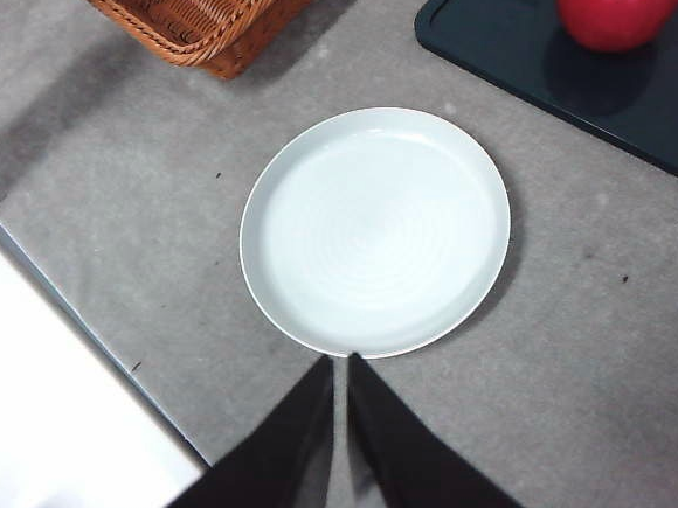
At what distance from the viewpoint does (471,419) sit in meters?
0.31

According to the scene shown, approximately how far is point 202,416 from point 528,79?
12.93 inches

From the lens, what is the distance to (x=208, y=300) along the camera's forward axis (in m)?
0.39

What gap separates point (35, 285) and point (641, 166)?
457 millimetres

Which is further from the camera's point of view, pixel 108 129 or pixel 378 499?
pixel 108 129

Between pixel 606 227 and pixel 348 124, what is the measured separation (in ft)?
0.62

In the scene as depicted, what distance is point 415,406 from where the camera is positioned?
324 mm

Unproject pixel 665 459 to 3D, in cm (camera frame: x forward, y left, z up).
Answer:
(28.4, -17.4, -11.0)

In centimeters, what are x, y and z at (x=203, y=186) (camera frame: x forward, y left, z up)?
(42.4, 10.9, 5.5)

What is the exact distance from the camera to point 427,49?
1.373 ft

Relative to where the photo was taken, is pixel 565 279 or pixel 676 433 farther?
pixel 565 279

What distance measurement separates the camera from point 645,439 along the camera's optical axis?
0.29m

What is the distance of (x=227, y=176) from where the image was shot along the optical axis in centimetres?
42.2

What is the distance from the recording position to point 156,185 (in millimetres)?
436

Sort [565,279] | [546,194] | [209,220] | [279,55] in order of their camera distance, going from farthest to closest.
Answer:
[279,55], [209,220], [546,194], [565,279]

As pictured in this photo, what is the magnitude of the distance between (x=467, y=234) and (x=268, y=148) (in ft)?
0.57

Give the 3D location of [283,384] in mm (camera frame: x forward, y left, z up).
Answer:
(349, 37, -86)

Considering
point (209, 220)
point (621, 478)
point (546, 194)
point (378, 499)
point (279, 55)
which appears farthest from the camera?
point (279, 55)

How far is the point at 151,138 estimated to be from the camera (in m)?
0.46

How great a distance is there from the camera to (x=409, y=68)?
1.367 feet

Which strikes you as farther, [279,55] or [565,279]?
[279,55]

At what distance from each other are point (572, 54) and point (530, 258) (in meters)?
0.16

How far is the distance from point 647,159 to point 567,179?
1.93 inches
